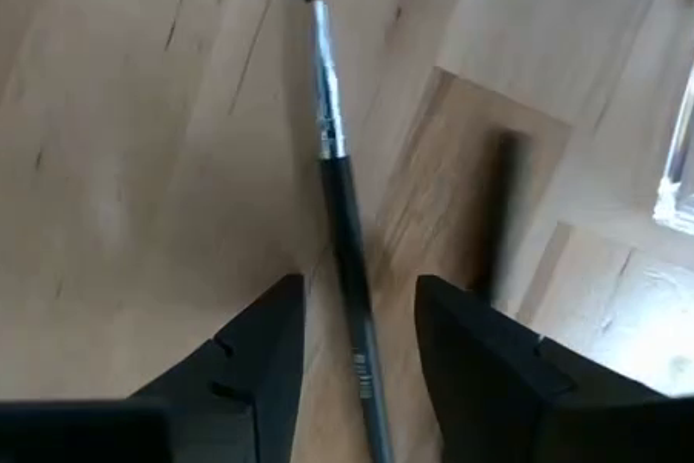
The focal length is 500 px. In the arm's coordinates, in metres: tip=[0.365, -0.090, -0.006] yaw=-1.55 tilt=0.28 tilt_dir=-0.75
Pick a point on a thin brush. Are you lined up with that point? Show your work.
Thin brush: pixel (334, 193)
Spot straight below the gripper: (367, 293)
Gap right in the image ≈ -0.008 m
Gap up in the image ≈ 0.022 m
Image right, in the arm's axes = (cos(yaw), sin(yaw)) = (cos(-1.55), sin(-1.55)) = (0.021, -1.000)
Image up, in the arm's axes = (-sin(yaw), cos(yaw)) = (1.000, 0.021)
Move = gap right × image right + gap up × image up = -0.008 × (0.021, -1.000) + 0.022 × (1.000, 0.021) = (0.022, 0.008) m
Goal = tip + move = (0.365, -0.090) + (0.022, 0.008) = (0.387, -0.082) m
Length of the move = √(0.022² + 0.008²) = 0.023 m
Lined up (within 0.02 m)? 0.023 ≥ 0.02, so no
